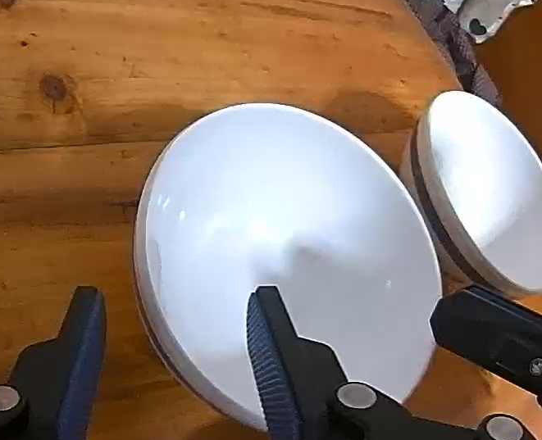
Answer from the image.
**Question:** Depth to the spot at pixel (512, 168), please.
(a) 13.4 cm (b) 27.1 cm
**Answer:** b

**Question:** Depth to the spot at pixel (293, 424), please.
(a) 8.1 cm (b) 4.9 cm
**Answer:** a

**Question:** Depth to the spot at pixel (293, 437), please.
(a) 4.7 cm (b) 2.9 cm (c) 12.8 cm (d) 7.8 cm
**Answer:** d

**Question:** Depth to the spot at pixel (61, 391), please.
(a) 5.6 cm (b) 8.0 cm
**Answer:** b

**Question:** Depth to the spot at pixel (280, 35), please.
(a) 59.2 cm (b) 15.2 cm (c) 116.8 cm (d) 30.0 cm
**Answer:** d

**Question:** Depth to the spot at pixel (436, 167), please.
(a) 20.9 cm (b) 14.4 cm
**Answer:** a

